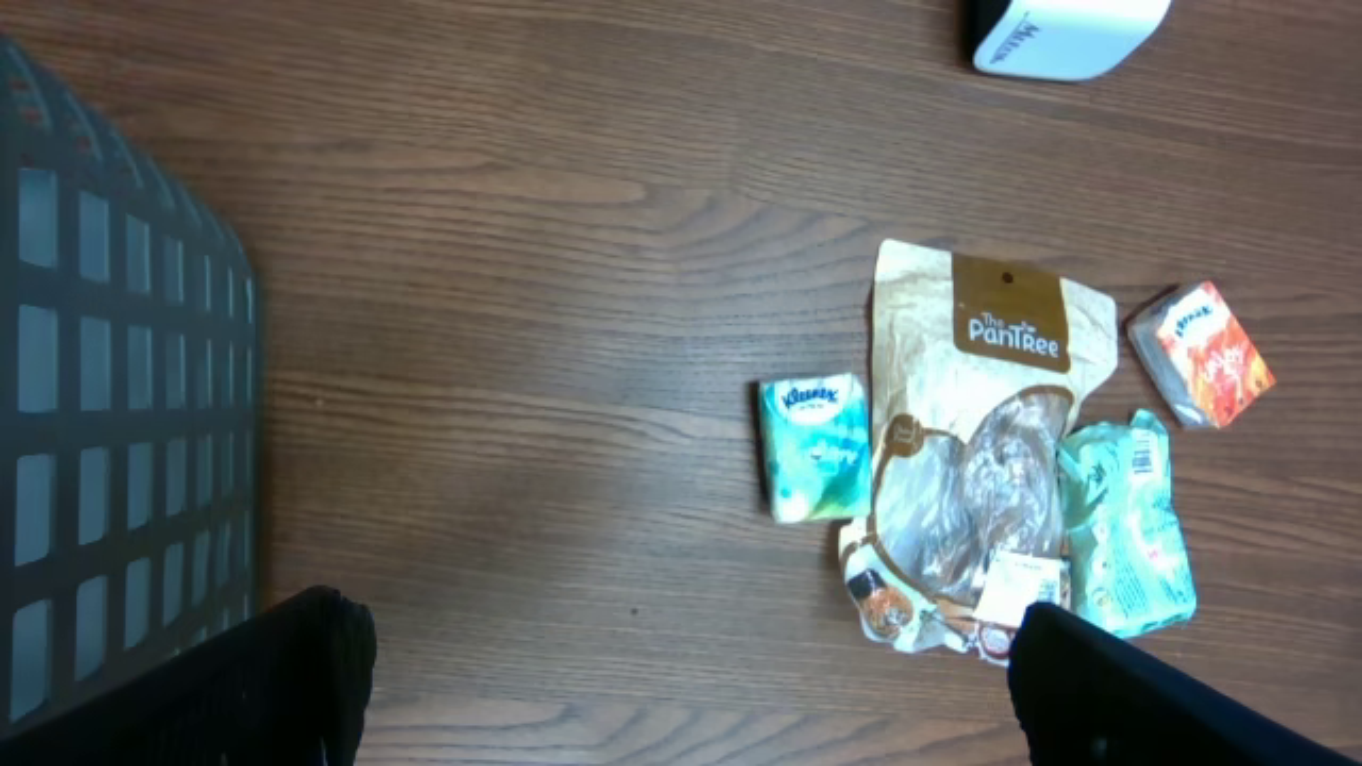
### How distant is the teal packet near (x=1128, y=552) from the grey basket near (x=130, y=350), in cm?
47.1cm

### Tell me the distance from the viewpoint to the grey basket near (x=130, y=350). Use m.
0.203m

